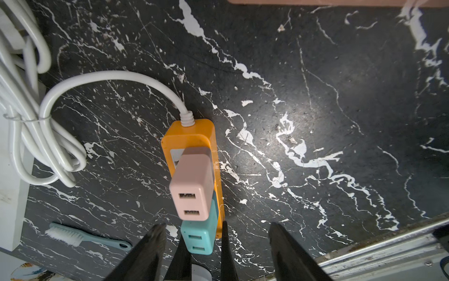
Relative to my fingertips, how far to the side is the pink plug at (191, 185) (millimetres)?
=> Left 19 millimetres.
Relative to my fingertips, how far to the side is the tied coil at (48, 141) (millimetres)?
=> Left 168 millimetres.
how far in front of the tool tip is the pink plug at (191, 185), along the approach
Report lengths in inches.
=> 0.9 inches.
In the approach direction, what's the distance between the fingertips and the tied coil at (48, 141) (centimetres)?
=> 7.5 centimetres.
